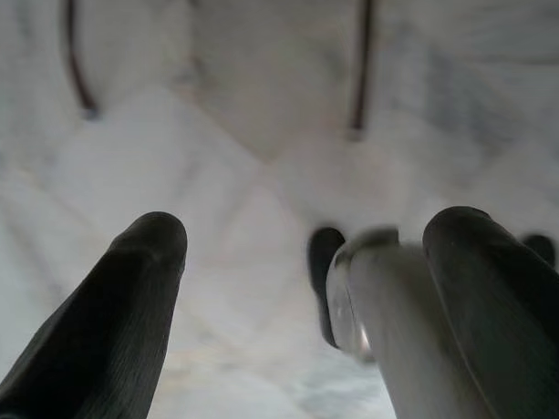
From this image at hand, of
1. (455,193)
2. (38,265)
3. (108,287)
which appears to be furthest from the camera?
(38,265)

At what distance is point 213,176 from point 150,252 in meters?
0.541

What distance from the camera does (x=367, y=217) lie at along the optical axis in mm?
588

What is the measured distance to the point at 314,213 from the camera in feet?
1.954

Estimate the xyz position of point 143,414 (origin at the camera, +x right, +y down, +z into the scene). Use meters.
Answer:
(-0.028, 0.042, 0.075)

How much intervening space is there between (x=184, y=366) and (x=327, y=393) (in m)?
0.244

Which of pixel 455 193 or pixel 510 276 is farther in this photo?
pixel 455 193

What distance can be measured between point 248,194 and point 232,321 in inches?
8.42

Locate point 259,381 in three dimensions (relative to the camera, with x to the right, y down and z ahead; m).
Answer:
(-0.034, 0.286, 0.616)

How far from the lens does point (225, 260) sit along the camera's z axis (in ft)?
2.016

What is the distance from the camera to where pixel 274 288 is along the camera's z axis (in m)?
0.607

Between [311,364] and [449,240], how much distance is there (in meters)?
0.570

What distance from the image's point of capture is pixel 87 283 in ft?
0.228

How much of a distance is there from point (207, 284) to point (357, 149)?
1.081 feet

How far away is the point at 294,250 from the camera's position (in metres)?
0.601

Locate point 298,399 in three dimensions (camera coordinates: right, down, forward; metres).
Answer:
(0.031, 0.314, 0.610)

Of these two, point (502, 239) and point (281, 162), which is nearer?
point (502, 239)

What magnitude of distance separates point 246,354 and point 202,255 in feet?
0.593

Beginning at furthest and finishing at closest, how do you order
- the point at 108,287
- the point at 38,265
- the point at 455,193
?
the point at 38,265
the point at 455,193
the point at 108,287

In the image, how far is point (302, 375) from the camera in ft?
1.993

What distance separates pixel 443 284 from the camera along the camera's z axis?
93 millimetres

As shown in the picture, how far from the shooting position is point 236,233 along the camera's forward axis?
0.610 metres

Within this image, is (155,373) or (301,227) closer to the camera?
(155,373)
